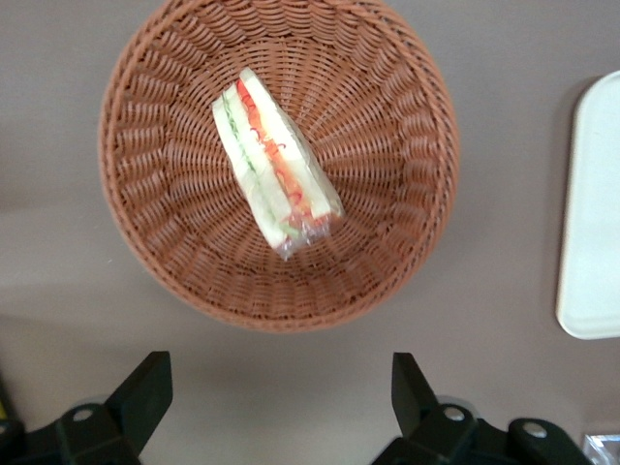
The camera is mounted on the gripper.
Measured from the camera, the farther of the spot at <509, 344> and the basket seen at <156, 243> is the spot at <509, 344>.
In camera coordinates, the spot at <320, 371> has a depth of 43.4 centimetres.
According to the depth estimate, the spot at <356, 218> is 35.8 centimetres from the camera.
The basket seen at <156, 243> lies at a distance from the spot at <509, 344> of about 38.7 centimetres.
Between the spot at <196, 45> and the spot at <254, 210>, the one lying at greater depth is the spot at <196, 45>.
